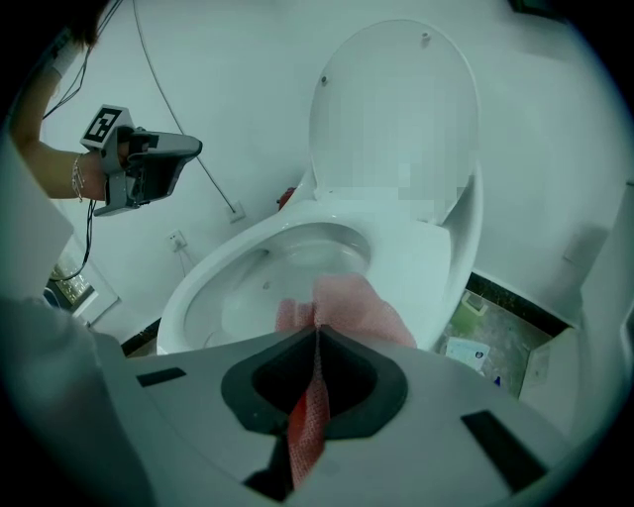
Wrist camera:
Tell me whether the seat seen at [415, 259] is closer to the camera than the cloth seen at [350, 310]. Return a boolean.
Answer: false
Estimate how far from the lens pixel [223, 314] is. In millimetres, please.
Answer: 259 mm, roughly.
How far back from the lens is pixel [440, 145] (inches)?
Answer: 6.0 in from the camera.
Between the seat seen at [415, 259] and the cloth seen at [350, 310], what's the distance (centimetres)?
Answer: It's about 9.3 cm.
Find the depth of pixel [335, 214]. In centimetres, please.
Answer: Somewhere near 28.6 cm.
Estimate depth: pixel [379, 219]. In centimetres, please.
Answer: Depth: 22.4 cm.
